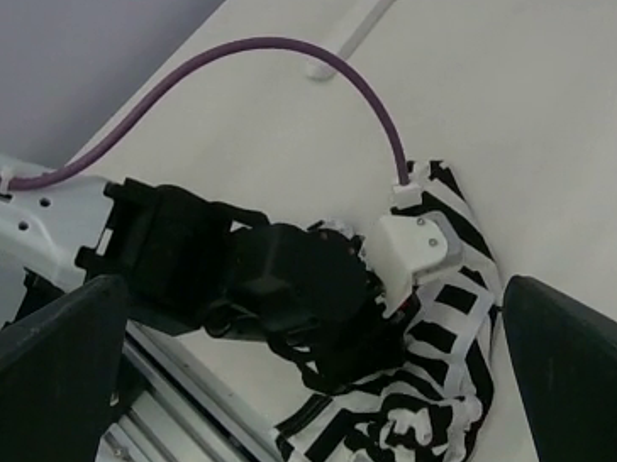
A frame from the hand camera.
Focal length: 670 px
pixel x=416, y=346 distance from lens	0.55 m
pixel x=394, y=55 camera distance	0.79 m
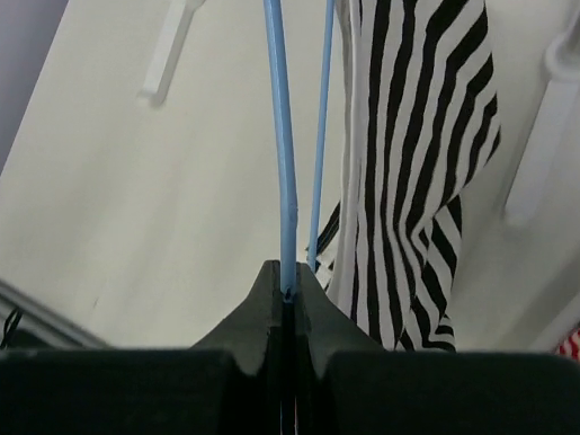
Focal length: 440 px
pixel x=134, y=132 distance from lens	0.66 m
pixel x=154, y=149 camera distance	0.64 m
